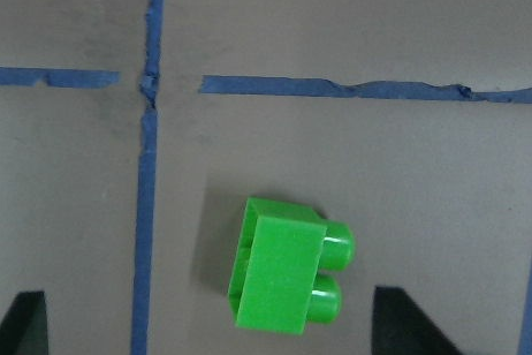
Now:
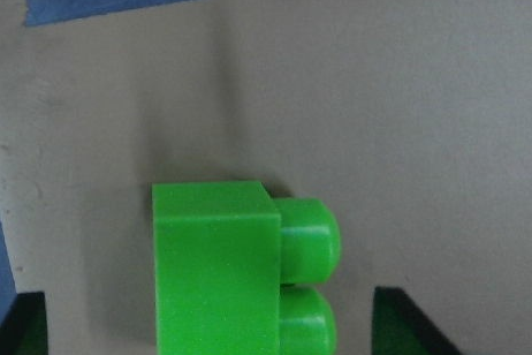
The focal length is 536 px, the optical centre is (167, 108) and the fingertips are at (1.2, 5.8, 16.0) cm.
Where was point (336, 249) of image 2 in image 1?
[352, 255]
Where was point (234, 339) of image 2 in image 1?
[286, 295]
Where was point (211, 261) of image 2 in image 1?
[284, 246]
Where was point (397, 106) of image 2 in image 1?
[398, 179]
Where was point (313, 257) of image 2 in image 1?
[338, 256]
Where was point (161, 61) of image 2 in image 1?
[270, 126]
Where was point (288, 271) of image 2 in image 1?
[322, 262]
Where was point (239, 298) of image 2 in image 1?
[293, 271]
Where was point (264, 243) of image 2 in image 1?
[314, 242]
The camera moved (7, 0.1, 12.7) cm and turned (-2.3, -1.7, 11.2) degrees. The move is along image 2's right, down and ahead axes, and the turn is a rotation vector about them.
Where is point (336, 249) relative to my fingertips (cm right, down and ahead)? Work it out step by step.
Match in image 1: (352, 255)
Lens distortion: small
Without the rotation = (352, 255) rotated by (2.3, 1.7, -11.2) degrees = (391, 194)
Disparity in x = 391 - 336 = 55 px
Pixels from centre = 391 - 167 = 224 px
Depth = (focal length * move right - pixels from centre * move ahead) / disparity = (536 * 7 - 224 * 12.7) / 55 = (3752 - 2844.8) / 55 = 907.2 / 55 = 16.5 cm
Right of the camera = (x - centre x) * depth / focal length = (336 - 167) * 16.5 / 536 = 5.2 cm
Down from the camera = (y - centre y) * depth / focal length = (249 - 108) * 16.5 / 536 = 4.3 cm
From the fingertips = (right, down, depth) - fingertips = (5.2, 4.3, 16.5) - (1.2, 5.8, 16.0) = (4.0, -1.5, 0.5) cm
Is that point where the fingertips would close? maybe
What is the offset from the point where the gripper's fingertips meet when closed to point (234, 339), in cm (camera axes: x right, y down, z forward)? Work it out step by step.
Match in image 1: (286, 295)
Lens distortion: small
Without the rotation = (286, 295) rotated by (2.3, 1.7, -11.2) degrees = (333, 245)
Disparity in x = 333 - 234 = 99 px
Pixels from centre = 333 - 167 = 166 px
Depth = (focal length * move right - pixels from centre * move ahead) / disparity = (536 * 7 - 166 * 12.7) / 99 = (3752 - 2108.2) / 99 = 1643.8 / 99 = 16.6 cm
Right of the camera = (x - centre x) * depth / focal length = (234 - 167) * 16.6 / 536 = 2.1 cm
Down from the camera = (y - centre y) * depth / focal length = (339 - 108) * 16.6 / 536 = 7.2 cm
From the fingertips = (right, down, depth) - fingertips = (2.1, 7.2, 16.6) - (1.2, 5.8, 16.0) = (0.9, 1.4, 0.6) cm
Is that point where the fingertips would close? maybe
